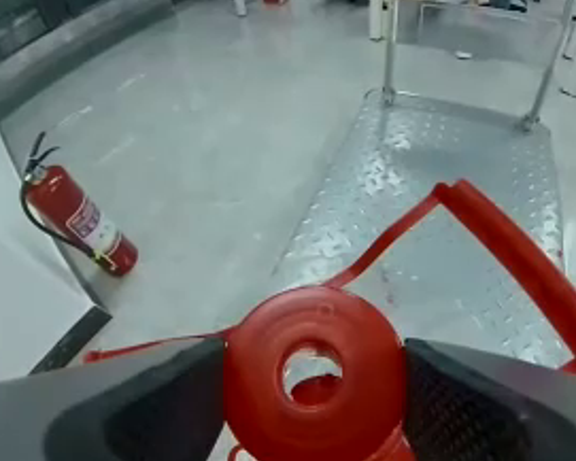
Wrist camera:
extinguisher in frame:
Yes
